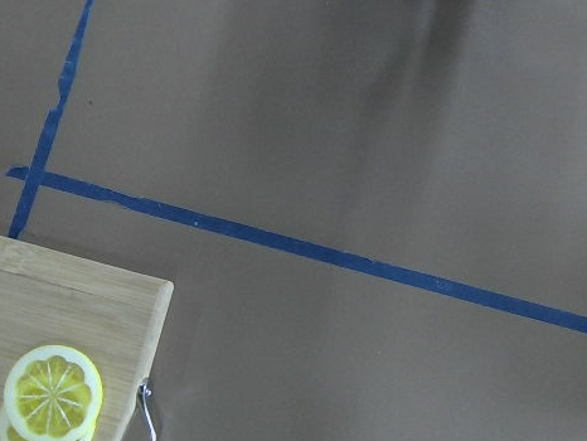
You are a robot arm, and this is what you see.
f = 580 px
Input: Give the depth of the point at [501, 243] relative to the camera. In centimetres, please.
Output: 37.3
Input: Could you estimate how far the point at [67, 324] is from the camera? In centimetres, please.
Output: 37.7
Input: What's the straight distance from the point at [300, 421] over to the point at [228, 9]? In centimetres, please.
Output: 27.7
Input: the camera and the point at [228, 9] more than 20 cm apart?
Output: yes
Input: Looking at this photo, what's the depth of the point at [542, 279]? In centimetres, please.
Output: 36.9
